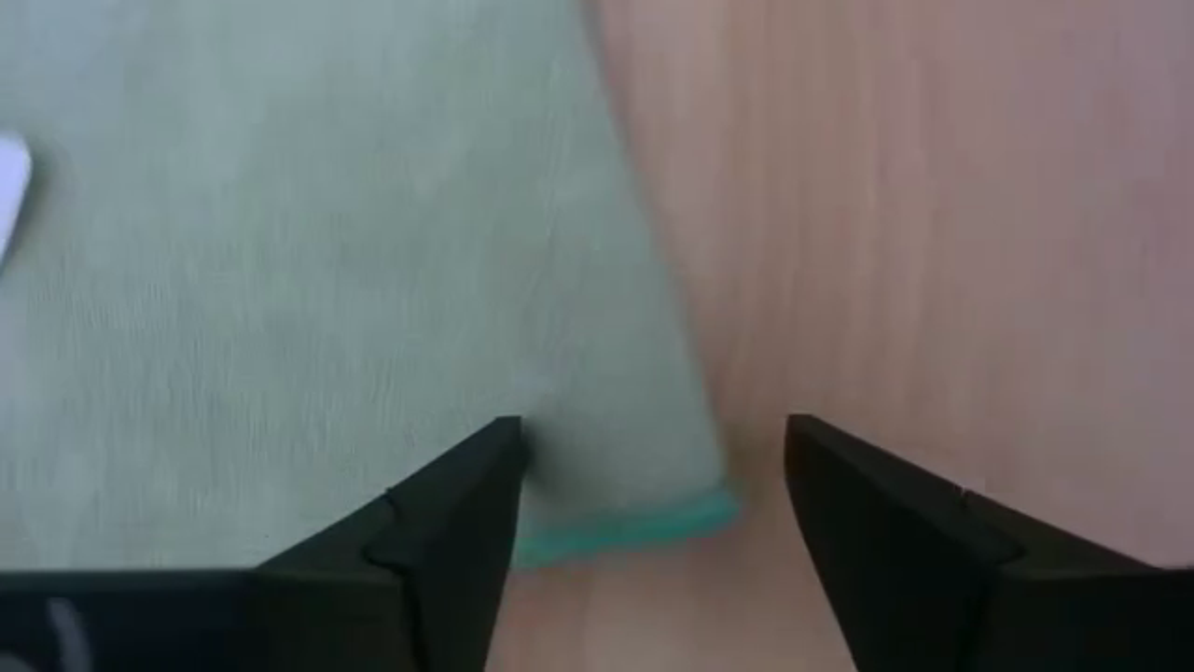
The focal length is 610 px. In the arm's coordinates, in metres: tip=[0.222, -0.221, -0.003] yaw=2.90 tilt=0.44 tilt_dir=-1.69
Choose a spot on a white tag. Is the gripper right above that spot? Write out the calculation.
White tag: pixel (13, 152)
Spot straight below the gripper: (657, 444)
Gap right in the image ≈ -0.138 m
Gap up in the image ≈ 0.064 m
Image right, in the arm's axes = (cos(yaw), sin(yaw)) = (cos(2.90), sin(2.90)) = (-0.971, 0.239)
Image up, in the arm's axes = (-sin(yaw), cos(yaw)) = (-0.239, -0.971)
Move = gap right · image right + gap up · image up = -0.138 · (-0.971, 0.239) + 0.064 · (-0.239, -0.971) = (0.119, -0.095) m
New position = tip + move = (0.222, -0.221) + (0.119, -0.095) = (0.341, -0.316) m
Length of the move = √(0.119² + (-0.095)²) = 0.152 m
Lined up (within 0.02 m)? 0.152 ≥ 0.02, so no
